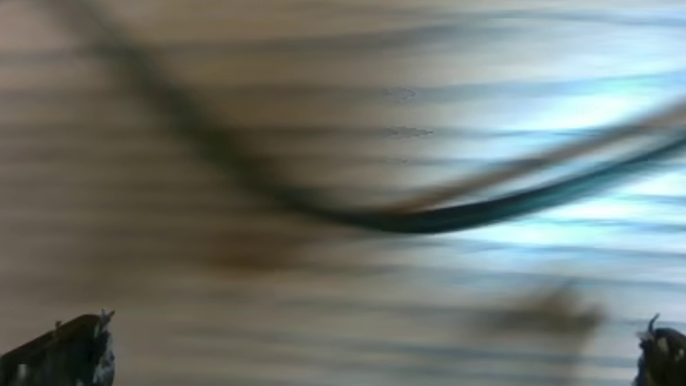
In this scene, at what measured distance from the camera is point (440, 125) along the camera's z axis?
0.117 m

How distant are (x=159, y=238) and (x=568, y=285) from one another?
0.092 meters

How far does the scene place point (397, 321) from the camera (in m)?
0.121

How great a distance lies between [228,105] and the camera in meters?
0.122

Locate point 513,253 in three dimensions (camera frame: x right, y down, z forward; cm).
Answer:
(3.7, 1.3, 11.7)

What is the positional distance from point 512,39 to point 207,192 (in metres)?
0.076

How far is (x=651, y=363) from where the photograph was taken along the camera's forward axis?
0.296 feet

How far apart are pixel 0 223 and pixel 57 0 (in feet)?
0.174

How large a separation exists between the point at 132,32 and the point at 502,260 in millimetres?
97

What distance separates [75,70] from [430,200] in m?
0.086

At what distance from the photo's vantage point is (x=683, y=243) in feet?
0.369

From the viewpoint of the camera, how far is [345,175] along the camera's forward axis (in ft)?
0.395

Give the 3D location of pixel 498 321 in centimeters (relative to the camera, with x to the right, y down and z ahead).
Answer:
(3.5, 2.8, 11.9)

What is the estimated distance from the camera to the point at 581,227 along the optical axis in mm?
115

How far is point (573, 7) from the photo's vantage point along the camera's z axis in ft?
0.366

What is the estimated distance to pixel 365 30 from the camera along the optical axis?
11.8cm

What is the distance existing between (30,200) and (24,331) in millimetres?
30

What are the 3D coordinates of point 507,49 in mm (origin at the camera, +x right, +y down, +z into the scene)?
(36, -31, 114)
